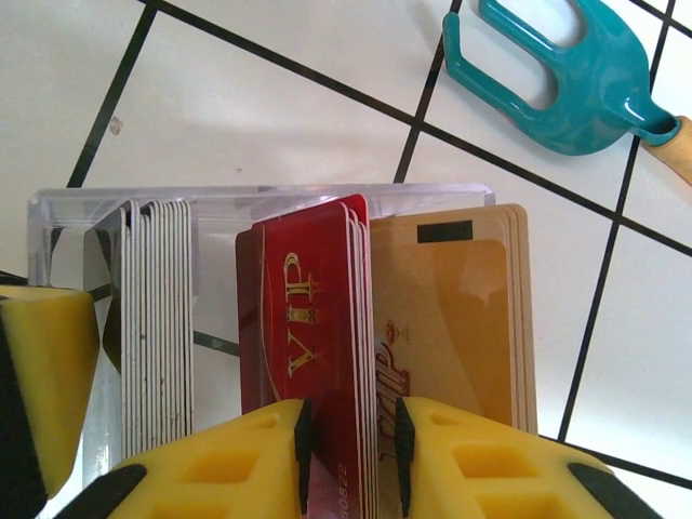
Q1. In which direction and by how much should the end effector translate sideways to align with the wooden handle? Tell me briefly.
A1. Maybe 14 cm right.

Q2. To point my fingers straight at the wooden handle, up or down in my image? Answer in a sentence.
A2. That's a move up.

